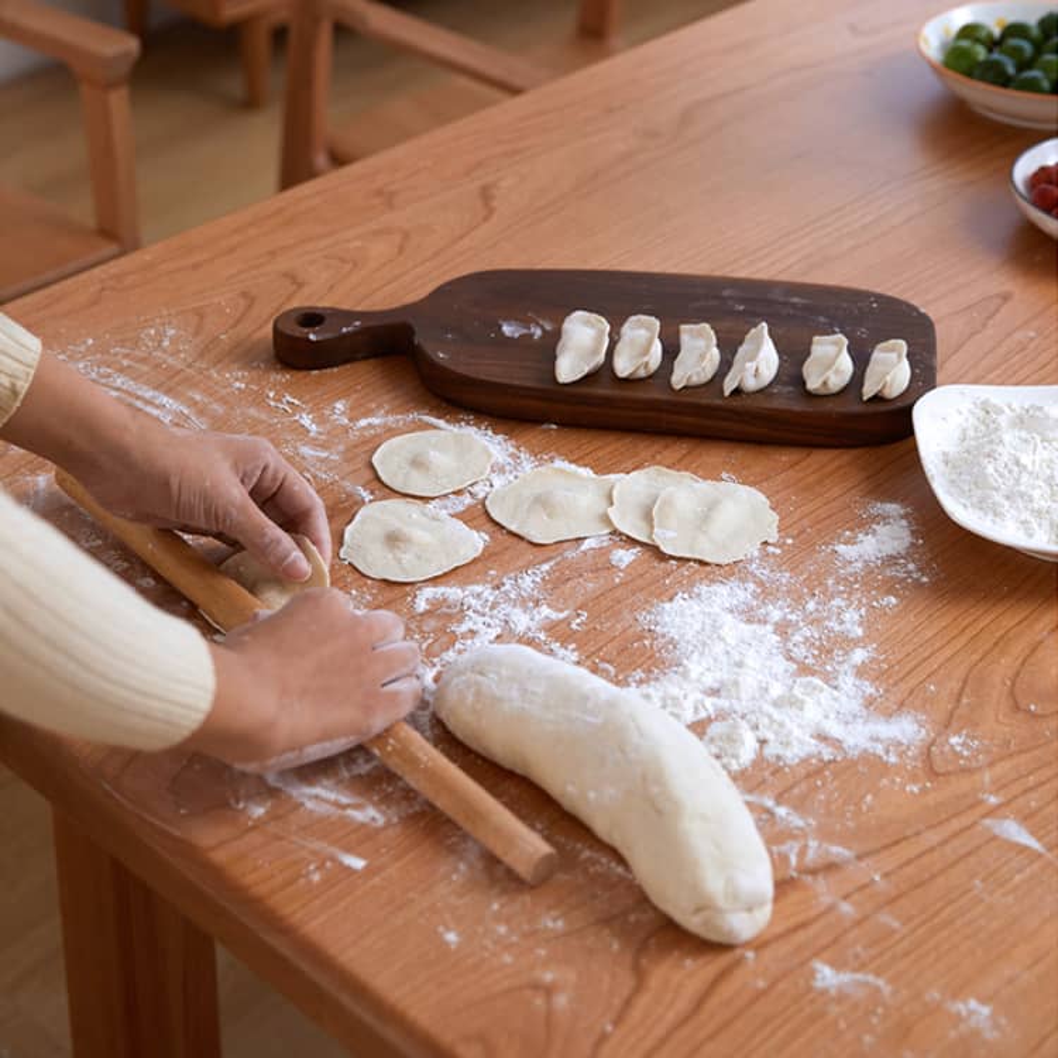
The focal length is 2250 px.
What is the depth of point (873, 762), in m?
1.233
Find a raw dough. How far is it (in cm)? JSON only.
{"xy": [619, 782], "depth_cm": 118.4}
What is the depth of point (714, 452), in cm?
147.7
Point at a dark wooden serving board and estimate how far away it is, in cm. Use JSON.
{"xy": [532, 309], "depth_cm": 156.3}
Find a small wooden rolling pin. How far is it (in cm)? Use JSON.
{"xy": [385, 746], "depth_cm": 121.0}
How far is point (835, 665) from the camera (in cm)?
129.5
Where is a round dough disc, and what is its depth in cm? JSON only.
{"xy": [406, 542], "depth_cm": 136.7}
